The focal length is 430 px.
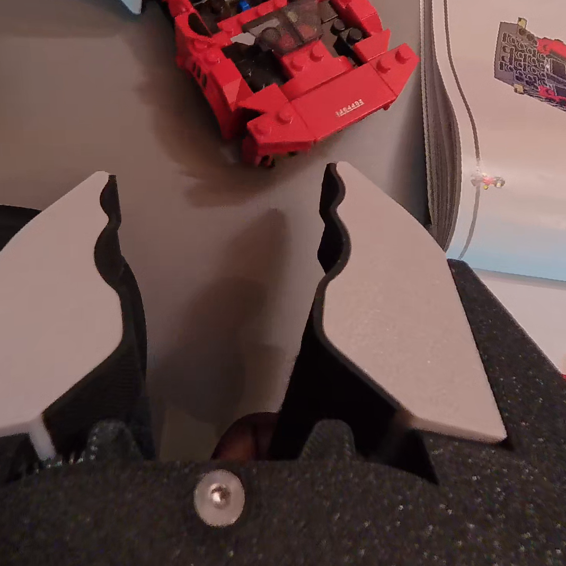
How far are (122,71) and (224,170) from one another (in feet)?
0.195

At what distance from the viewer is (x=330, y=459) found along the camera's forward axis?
0.063 m

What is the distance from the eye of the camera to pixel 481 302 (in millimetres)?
88

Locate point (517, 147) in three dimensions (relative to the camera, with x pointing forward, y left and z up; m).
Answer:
(0.153, -0.080, 0.049)

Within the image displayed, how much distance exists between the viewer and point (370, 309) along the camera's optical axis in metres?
0.084

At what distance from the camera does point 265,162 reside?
15.8 cm

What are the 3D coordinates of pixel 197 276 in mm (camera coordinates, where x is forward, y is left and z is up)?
(155, 32, 3)

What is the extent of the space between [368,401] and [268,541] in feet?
0.085

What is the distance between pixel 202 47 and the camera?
0.429ft

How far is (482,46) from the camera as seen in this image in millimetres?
174

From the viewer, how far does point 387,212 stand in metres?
0.107

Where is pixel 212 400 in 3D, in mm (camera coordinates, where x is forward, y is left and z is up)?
(153, 25, -38)

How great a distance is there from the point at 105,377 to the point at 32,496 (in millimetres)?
20

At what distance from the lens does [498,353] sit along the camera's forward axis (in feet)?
0.262

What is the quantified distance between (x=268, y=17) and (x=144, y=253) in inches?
3.80

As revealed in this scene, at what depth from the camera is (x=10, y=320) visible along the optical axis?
73 mm
